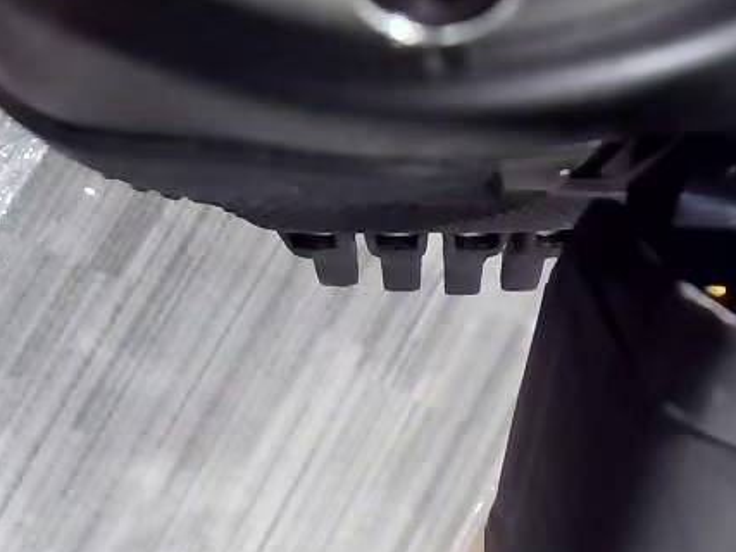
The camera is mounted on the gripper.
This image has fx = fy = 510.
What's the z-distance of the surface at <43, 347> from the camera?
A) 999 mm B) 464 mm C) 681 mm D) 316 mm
C)
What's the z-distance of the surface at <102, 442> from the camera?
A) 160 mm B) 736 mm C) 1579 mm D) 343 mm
B)
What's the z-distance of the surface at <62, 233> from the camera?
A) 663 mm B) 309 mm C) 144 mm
A)
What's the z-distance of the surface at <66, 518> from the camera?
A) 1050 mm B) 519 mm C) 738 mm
C)
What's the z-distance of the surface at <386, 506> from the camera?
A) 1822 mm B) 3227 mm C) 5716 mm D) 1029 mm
D)
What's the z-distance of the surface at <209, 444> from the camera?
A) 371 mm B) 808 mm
B)
